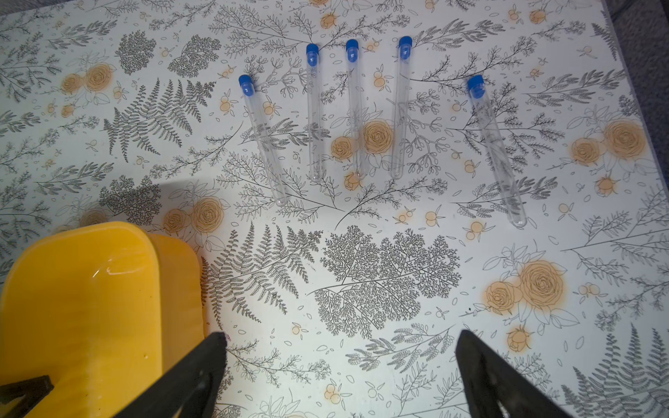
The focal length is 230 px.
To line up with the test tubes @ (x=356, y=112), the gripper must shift right.
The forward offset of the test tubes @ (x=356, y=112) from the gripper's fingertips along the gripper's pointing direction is 234 mm.
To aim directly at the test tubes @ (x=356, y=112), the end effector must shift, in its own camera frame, up.
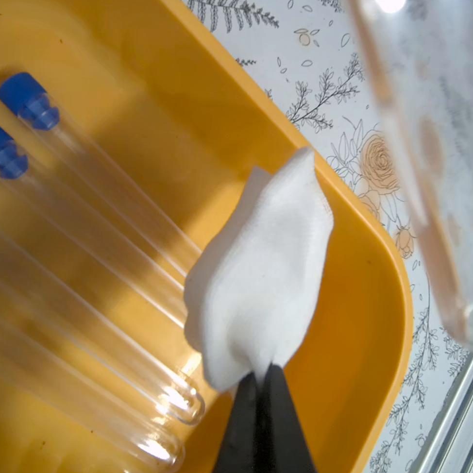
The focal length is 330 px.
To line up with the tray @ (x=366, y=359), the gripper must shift right.
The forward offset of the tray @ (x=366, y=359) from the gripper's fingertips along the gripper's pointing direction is 41 mm.
